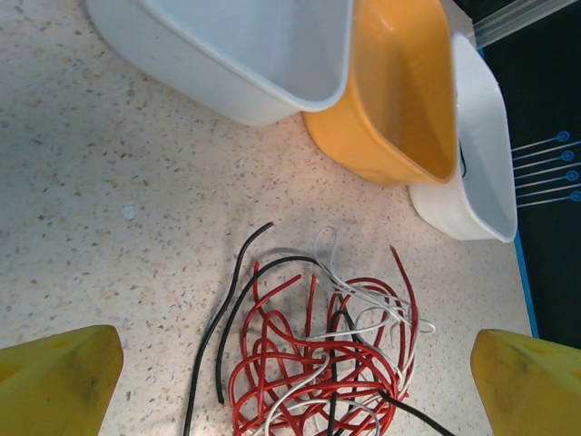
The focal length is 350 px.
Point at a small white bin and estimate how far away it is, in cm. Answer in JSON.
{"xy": [260, 61], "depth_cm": 27.6}
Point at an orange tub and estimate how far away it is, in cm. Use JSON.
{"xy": [390, 129], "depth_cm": 39.0}
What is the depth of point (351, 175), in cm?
33.4
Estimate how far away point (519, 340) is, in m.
0.081
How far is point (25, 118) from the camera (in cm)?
16.8
